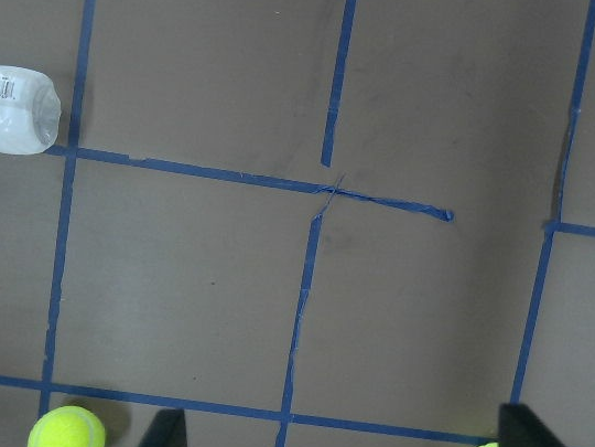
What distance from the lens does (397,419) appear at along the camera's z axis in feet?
1.739

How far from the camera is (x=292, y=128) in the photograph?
49.8 cm

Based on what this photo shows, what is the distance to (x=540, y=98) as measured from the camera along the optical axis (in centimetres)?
50.5

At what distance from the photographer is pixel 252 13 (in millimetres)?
487

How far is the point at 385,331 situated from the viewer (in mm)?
521

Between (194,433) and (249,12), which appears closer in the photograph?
(249,12)

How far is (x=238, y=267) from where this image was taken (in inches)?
20.03

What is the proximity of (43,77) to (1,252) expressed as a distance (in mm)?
177

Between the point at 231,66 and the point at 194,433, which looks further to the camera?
the point at 194,433

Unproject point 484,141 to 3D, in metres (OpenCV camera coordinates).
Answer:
(0.185, -0.081, 0.507)

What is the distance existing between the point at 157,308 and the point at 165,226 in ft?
0.271

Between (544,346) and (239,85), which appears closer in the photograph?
(239,85)

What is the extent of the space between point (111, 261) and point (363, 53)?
12.47 inches

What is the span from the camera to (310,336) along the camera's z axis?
518mm

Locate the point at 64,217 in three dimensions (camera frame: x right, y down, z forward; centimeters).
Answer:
(-22.6, -0.5, 49.8)

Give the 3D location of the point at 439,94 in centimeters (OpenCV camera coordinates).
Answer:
(13.8, -12.6, 50.1)

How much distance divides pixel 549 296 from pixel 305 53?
347 mm

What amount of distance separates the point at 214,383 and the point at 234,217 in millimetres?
171

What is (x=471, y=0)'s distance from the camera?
49.4 centimetres

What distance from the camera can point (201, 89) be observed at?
492 mm

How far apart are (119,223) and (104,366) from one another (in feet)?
0.480
